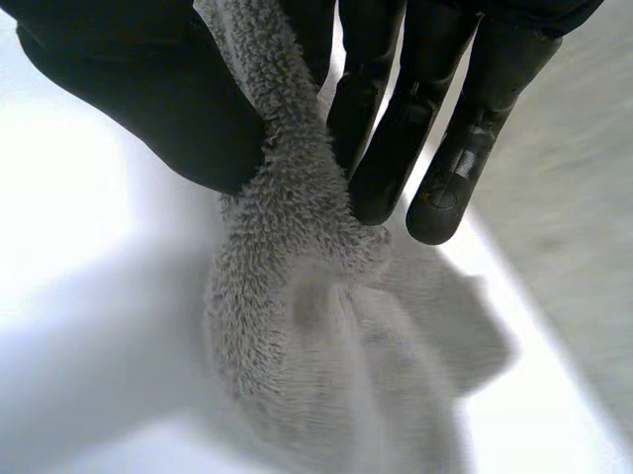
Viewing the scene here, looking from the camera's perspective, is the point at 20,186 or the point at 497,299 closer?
the point at 20,186

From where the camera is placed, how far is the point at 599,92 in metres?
0.530

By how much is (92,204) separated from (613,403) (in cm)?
71.1

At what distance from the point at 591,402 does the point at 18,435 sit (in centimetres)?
66.9

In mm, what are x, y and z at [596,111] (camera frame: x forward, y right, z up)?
(534, 393, 170)

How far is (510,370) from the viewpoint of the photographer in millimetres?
483

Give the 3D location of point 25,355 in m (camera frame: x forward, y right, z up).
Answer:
(0.293, -0.219, -0.092)

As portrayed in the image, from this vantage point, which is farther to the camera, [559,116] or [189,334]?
[559,116]

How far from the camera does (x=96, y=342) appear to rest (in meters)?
0.319

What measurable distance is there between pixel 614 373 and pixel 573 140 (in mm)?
336

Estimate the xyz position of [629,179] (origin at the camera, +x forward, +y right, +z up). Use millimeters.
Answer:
(517, 424, 73)

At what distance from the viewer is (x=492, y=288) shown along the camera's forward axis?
1.797 ft

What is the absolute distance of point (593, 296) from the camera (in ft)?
1.811

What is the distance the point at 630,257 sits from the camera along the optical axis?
0.522 meters

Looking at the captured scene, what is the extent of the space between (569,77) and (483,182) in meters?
0.185

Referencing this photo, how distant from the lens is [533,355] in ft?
1.714

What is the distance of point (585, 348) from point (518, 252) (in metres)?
0.163

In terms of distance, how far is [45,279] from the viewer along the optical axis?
0.320 m

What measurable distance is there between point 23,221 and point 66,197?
0.133 ft

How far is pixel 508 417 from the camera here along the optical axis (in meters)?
0.446

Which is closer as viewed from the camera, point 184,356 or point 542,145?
point 184,356
